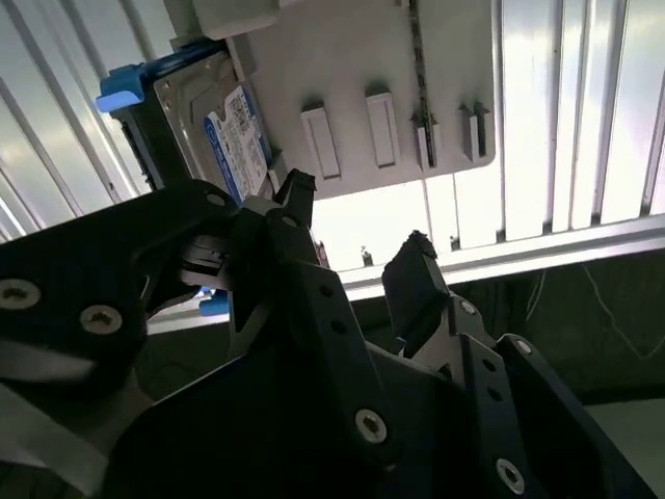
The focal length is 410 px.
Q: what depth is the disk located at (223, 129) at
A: It's 218 millimeters away.
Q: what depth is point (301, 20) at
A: It's 271 millimeters away.
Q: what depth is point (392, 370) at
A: It's 86 millimeters away.
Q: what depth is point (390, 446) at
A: It's 62 millimeters away.
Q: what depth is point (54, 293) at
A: It's 62 millimeters away.
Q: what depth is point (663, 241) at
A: It's 359 millimeters away.
